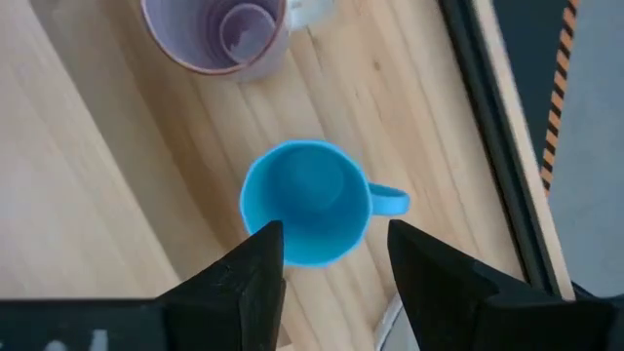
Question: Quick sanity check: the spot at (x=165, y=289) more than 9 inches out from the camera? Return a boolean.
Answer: False

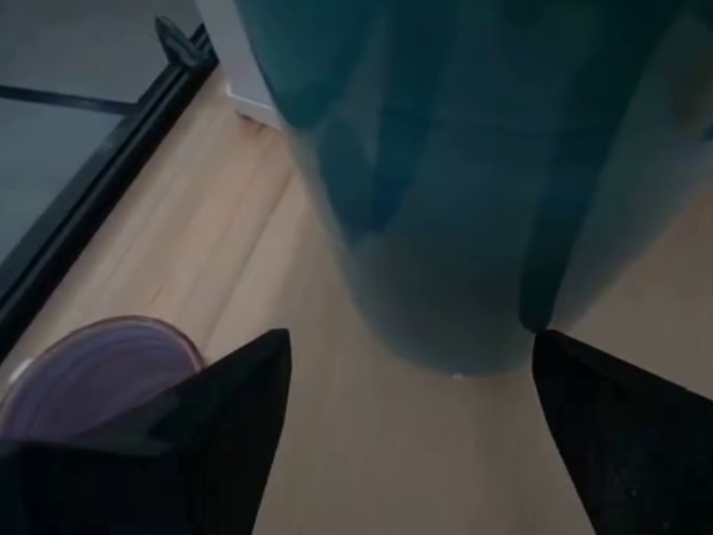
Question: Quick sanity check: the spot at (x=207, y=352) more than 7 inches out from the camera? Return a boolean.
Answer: True

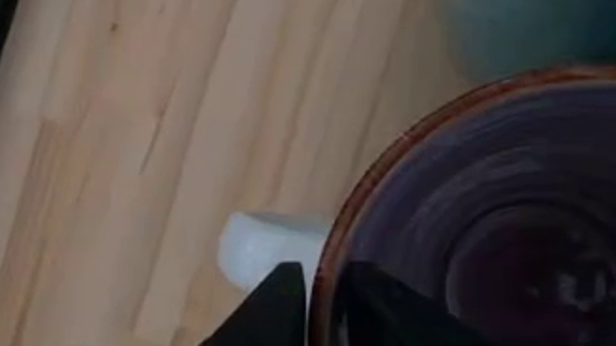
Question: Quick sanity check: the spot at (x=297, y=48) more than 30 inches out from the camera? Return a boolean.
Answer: False

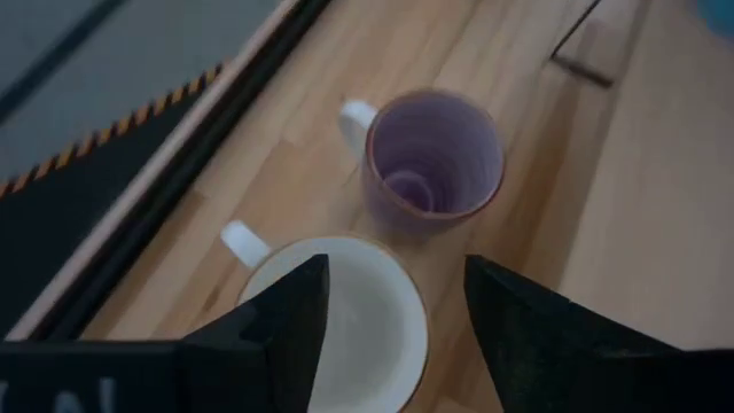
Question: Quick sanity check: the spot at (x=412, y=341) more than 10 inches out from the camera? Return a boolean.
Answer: False

